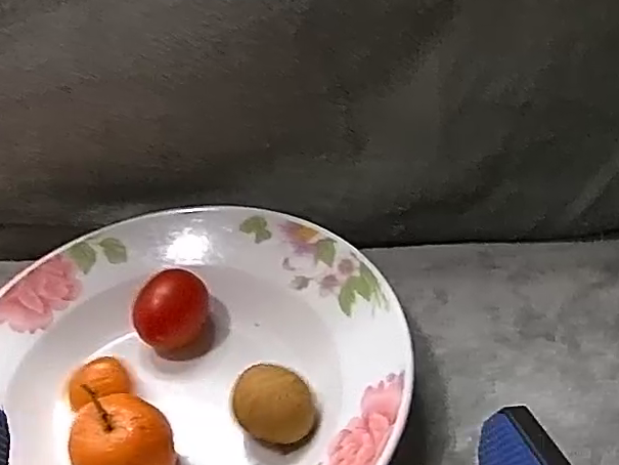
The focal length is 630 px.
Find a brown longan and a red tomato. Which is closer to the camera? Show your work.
Brown longan: at (274, 405), depth ≈ 20.3 cm
Red tomato: at (172, 309), depth ≈ 24.5 cm
Depths: 20.3 < 24.5
Answer: brown longan
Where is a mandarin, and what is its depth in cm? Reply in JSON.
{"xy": [124, 446], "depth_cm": 19.0}
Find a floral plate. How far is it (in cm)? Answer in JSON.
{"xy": [369, 307], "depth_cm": 22.4}
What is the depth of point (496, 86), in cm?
23.2
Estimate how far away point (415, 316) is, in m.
0.251
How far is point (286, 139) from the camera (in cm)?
26.8
